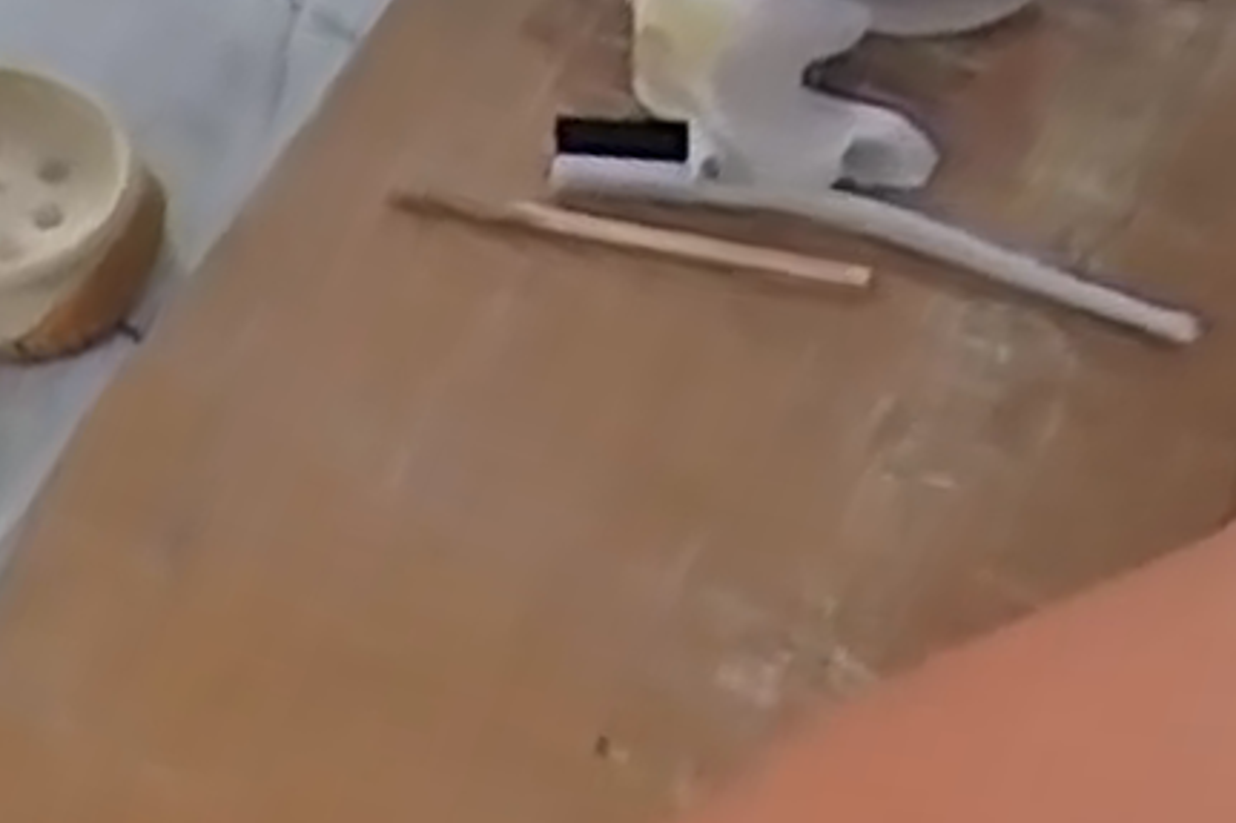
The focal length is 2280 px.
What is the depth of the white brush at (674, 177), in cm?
59.3
